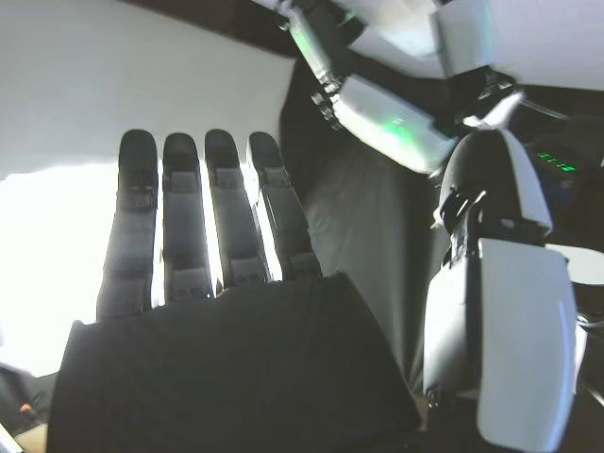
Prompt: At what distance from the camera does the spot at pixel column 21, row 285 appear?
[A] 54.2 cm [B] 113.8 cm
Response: [A] 54.2 cm

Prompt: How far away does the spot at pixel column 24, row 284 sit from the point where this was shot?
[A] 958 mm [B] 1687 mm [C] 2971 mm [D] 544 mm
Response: [D] 544 mm

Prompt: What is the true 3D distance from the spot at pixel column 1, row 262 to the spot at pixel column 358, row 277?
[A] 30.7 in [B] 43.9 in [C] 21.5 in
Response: [A] 30.7 in

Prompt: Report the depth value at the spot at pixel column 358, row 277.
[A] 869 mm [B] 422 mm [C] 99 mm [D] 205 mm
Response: [A] 869 mm

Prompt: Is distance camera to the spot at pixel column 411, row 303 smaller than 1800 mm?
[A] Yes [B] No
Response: [A] Yes

